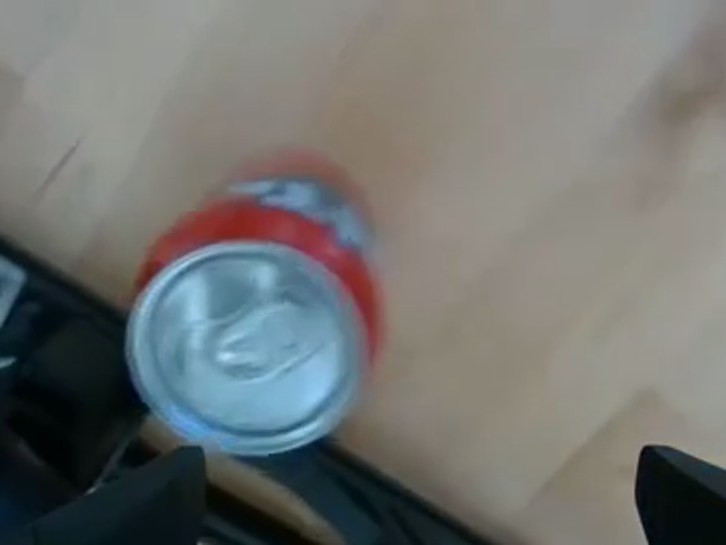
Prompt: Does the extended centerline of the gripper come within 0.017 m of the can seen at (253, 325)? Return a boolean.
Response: False

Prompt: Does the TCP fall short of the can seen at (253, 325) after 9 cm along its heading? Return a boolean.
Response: False

